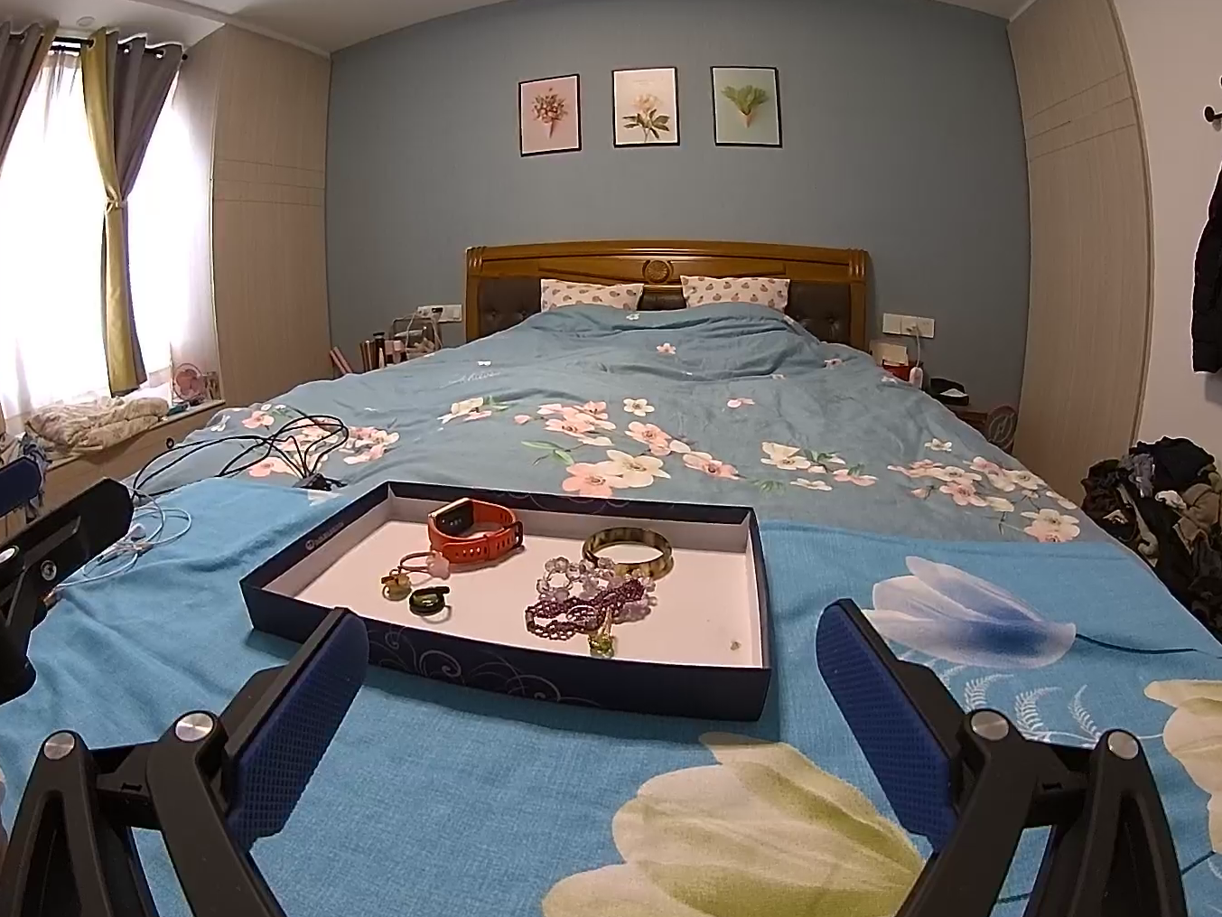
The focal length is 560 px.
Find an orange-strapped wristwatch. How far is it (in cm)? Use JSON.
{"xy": [452, 523], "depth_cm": 40.9}
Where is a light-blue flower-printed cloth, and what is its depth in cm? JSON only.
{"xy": [468, 849], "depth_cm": 16.4}
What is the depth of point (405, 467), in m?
0.704
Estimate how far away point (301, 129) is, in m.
2.297
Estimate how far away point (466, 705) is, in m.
0.243
